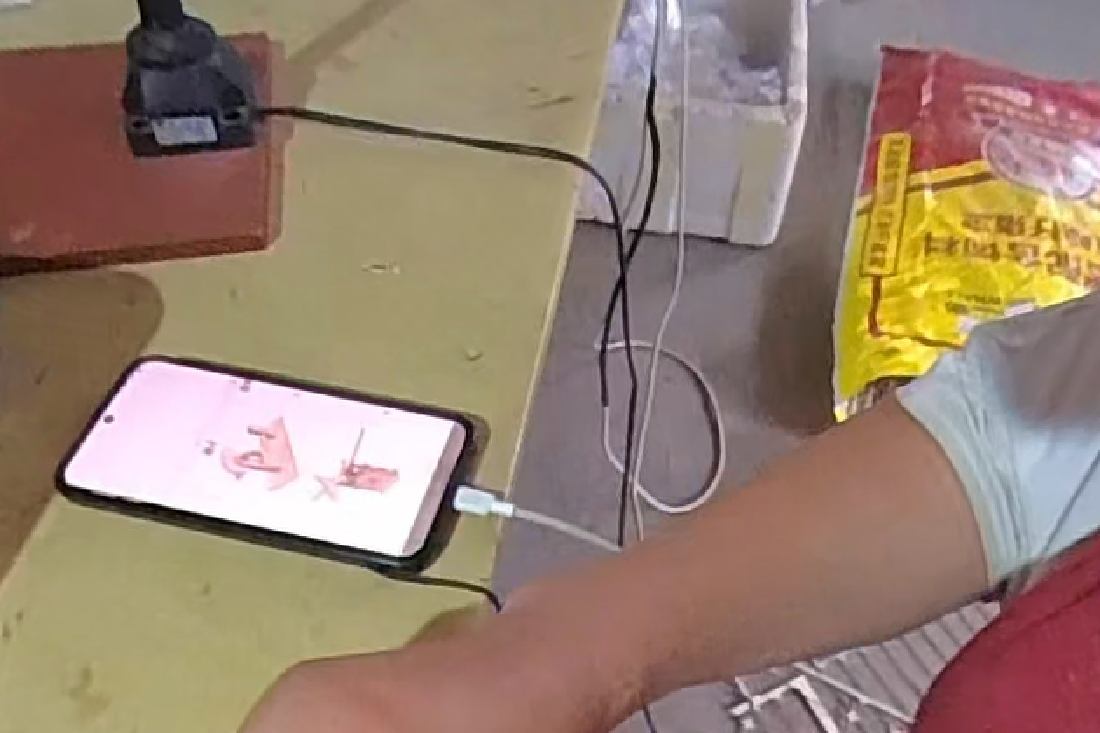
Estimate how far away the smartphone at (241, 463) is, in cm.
42.8
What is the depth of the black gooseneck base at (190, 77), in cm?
54.2
